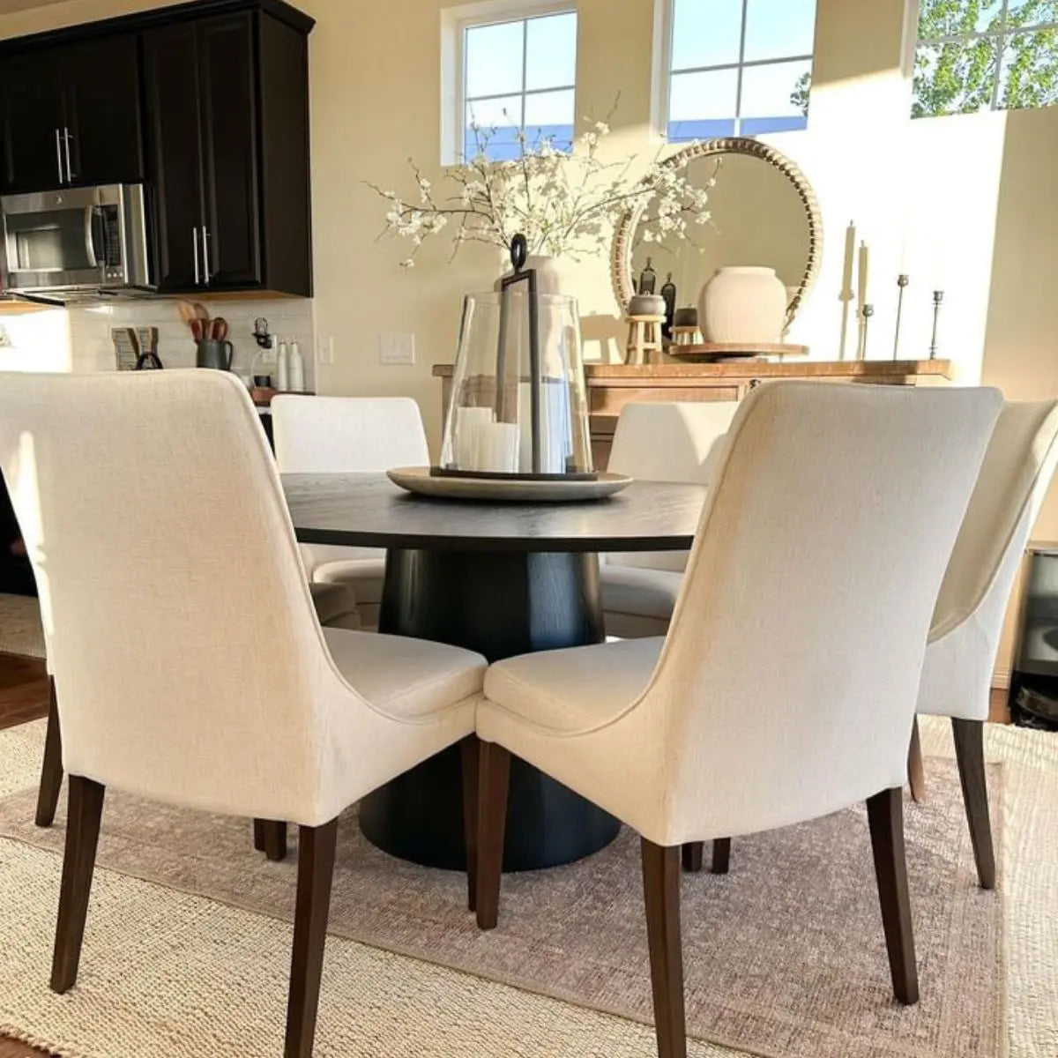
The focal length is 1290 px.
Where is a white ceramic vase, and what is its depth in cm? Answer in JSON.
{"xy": [744, 306], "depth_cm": 327.6}
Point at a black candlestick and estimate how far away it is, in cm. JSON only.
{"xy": [899, 312], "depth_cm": 330.8}
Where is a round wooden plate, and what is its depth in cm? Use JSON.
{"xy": [504, 488], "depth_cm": 222.4}
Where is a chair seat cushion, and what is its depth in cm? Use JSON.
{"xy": [569, 684], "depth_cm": 203.9}
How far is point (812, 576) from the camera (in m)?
1.844
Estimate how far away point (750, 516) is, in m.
1.794
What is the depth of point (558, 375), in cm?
234.2
